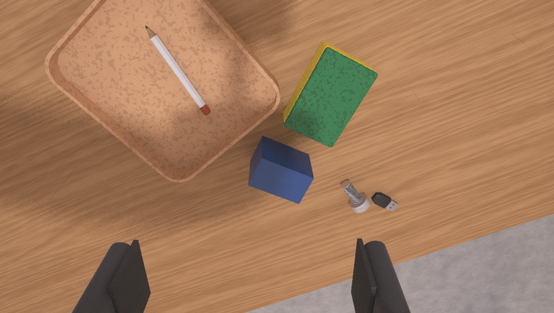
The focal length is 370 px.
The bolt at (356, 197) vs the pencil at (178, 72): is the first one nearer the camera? No
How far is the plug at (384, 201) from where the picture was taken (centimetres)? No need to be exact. ~44 centimetres
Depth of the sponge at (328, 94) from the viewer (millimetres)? ~350 millimetres
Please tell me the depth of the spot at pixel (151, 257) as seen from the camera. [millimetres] ~485 millimetres
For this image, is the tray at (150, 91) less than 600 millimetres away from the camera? Yes
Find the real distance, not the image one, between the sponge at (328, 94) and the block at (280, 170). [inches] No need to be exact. ~3 inches
